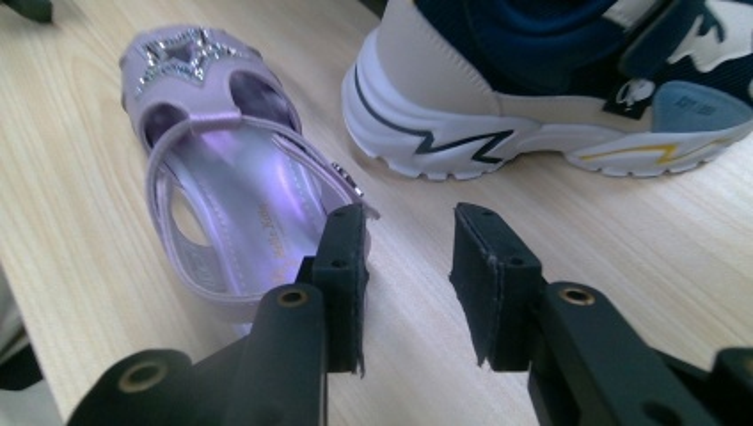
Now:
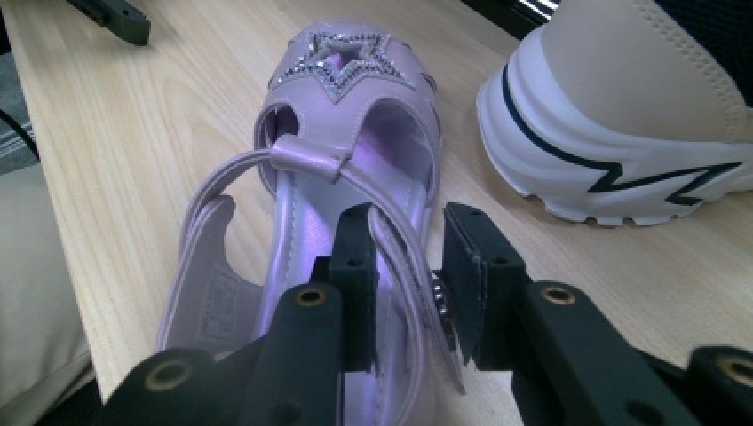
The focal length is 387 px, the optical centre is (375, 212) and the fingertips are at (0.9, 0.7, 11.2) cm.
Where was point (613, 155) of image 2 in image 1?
[425, 125]
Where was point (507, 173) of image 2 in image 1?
[359, 140]
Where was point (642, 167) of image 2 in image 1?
[445, 134]
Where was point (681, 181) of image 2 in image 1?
[477, 145]
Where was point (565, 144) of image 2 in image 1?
[393, 118]
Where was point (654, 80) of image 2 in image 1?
[435, 71]
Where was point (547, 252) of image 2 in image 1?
[390, 201]
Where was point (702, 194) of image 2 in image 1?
[498, 154]
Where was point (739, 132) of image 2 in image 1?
[498, 108]
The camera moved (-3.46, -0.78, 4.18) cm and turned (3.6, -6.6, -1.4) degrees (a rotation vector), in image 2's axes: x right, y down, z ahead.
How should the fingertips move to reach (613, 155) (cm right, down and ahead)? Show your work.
In image 1: (425, 125)
Lens distortion: small
Without the rotation = (425, 125) rotated by (-3.6, 6.6, 1.4) degrees = (472, 150)
Disparity in x = 472 - 613 = -141 px
Pixels from centre = 472 - 375 = 97 px
Depth = (focal length · move right - pixels from centre · move ahead) / disparity = (387 · (-3.46) - 97 · 4.18) / (-141) = (-1339.02 - 405.46) / (-141) = -1744.48 / (-141) = 12.4 cm
Right of the camera = (x - centre x) · depth / focal length = (613 - 375) · 12.4 / 387 = 7.6 cm
Down from the camera = (y - centre y) · depth / focal length = (155 - 212) · 12.4 / 387 = -1.8 cm
Offset = (right, down, depth) - fingertips = (7.6, -1.8, 12.4) - (0.9, 0.7, 11.2) = (6.7, -2.5, 1.2) cm
Between the fingers? no
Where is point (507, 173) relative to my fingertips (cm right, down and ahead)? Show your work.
In image 1: (359, 140)
Lens distortion: small
Without the rotation = (359, 140) rotated by (-3.6, 6.6, 1.4) degrees = (405, 165)
Disparity in x = 405 - 507 = -102 px
Pixels from centre = 405 - 375 = 30 px
Depth = (focal length · move right - pixels from centre · move ahead) / disparity = (387 · (-3.46) - 30 · 4.18) / (-102) = (-1339.02 - 125.4) / (-102) = -1464.42 / (-102) = 14.4 cm
Right of the camera = (x - centre x) · depth / focal length = (507 - 375) · 14.4 / 387 = 4.9 cm
Down from the camera = (y - centre y) · depth / focal length = (173 - 212) · 14.4 / 387 = -1.5 cm
Offset = (right, down, depth) - fingertips = (4.9, -1.5, 14.4) - (0.9, 0.7, 11.2) = (4.0, -2.2, 3.2) cm
Between the fingers? no
